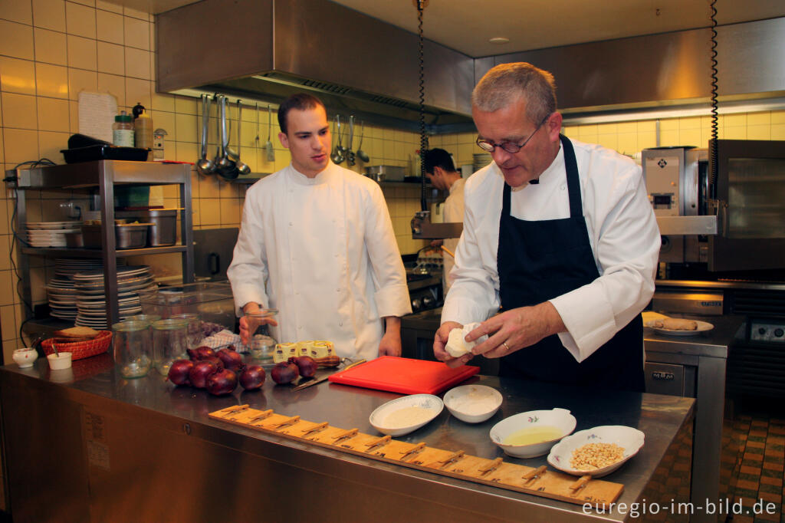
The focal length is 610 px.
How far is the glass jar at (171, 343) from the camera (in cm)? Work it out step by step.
Opposite edges: (167, 318), (167, 375)
Physical size ≈ 18.6 cm
Apparent size = 375 - 318 = 57 px
Distance = focal length × physical size / apparent size = 610 × 18.6 / 57 = 199.1 cm
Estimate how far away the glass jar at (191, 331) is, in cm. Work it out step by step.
Opposite edges: (175, 314), (194, 348)
Physical size ≈ 13.7 cm
Apparent size = √((194 - 175)² + (348 - 314)²) = 39 px
Distance = focal length × physical size / apparent size = 610 × 13.7 / 39 = 214.3 cm
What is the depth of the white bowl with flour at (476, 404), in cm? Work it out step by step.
Opposite edges: (442, 401), (503, 401)
Physical size ≈ 15.3 cm
Apparent size = 503 - 442 = 61 px
Distance = focal length × physical size / apparent size = 610 × 15.3 / 61 = 153.0 cm
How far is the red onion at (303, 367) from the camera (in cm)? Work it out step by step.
Opposite edges: (288, 362), (316, 362)
Physical size ≈ 8.6 cm
Apparent size = 316 - 288 = 28 px
Distance = focal length × physical size / apparent size = 610 × 8.6 / 28 = 187.4 cm
